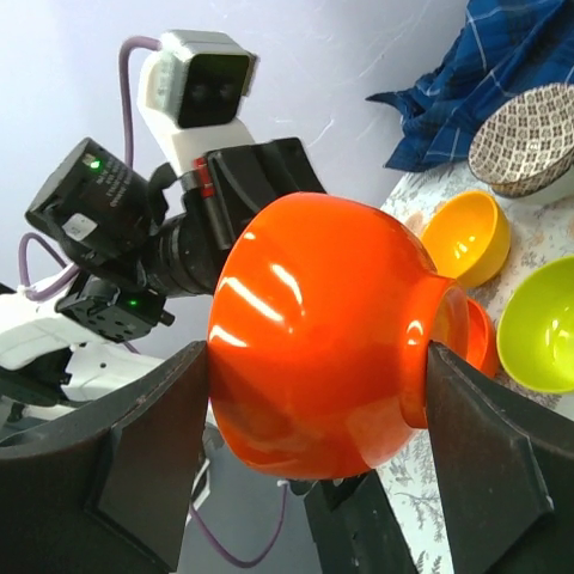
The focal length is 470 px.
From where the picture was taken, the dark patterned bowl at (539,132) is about 47.5 cm away.
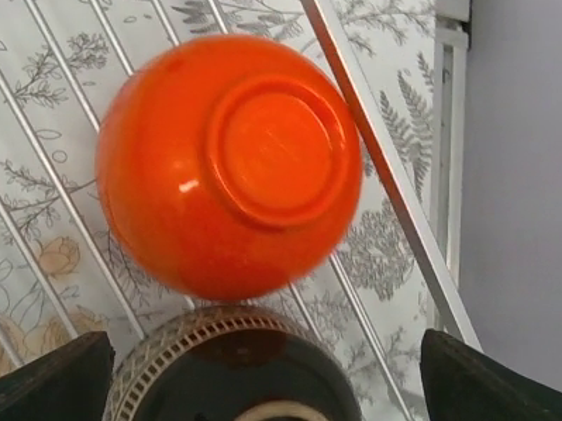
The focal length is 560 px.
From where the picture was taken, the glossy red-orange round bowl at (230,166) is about 17.7 cm away.
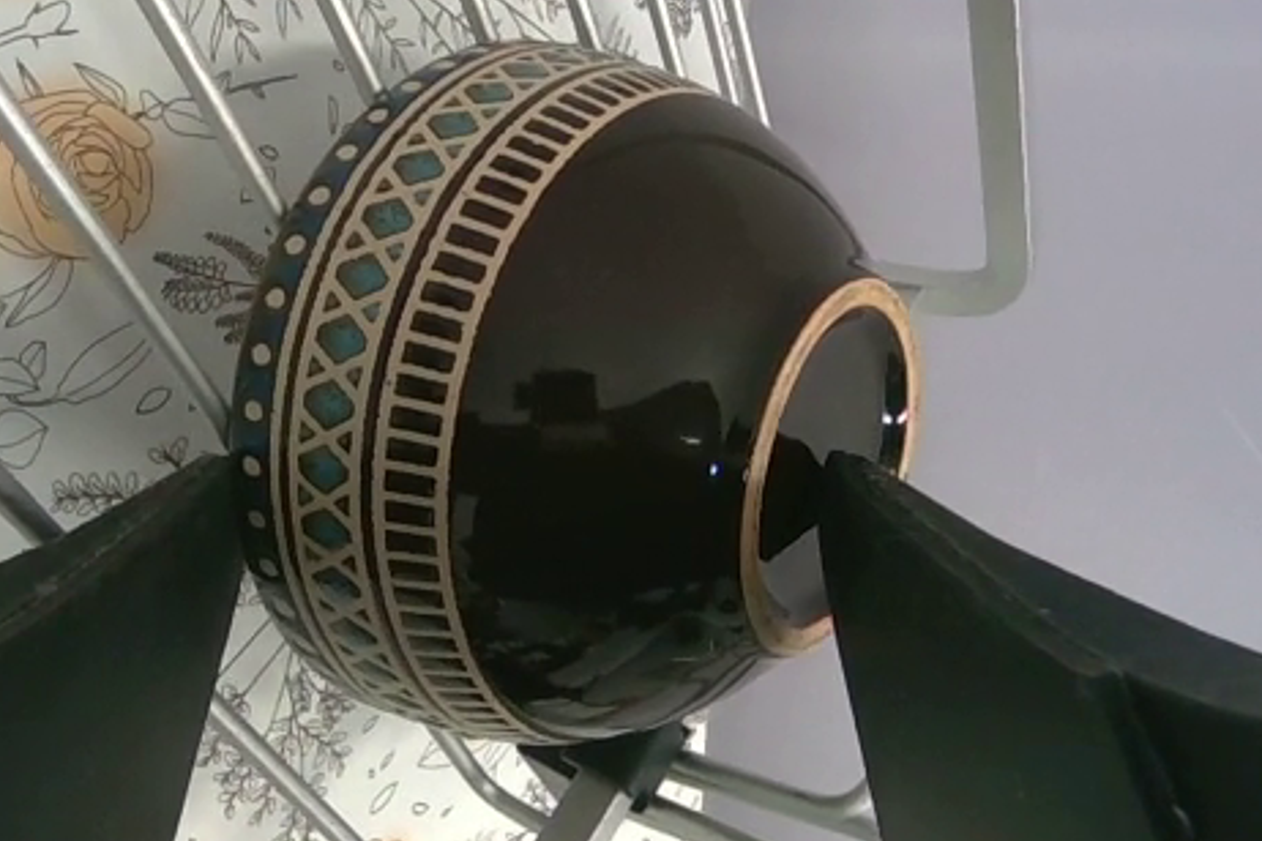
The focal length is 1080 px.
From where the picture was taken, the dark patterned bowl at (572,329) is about 12.0 cm away.
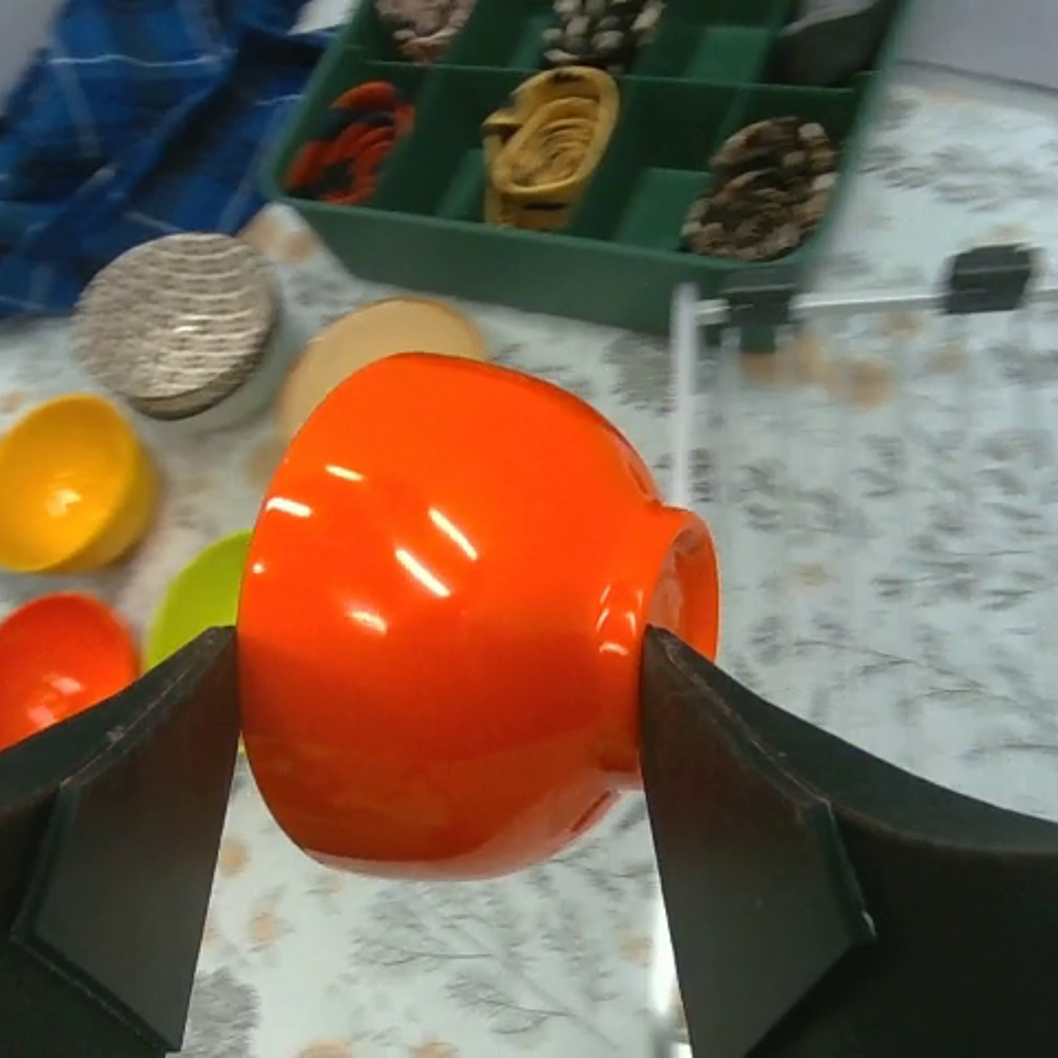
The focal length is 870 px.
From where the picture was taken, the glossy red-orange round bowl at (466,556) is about 13.6 cm away.
